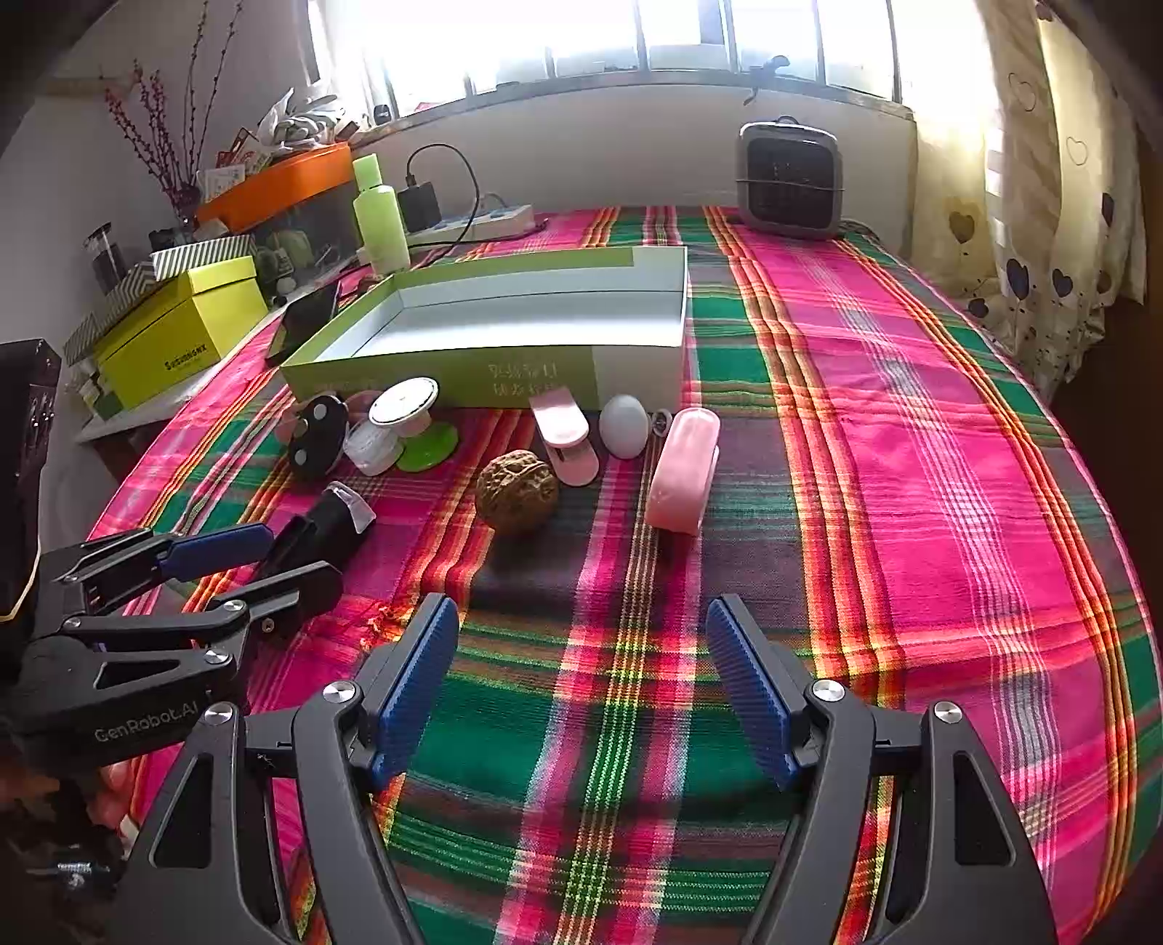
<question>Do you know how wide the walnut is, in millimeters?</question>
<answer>30</answer>
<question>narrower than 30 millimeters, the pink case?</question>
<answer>Yes.</answer>
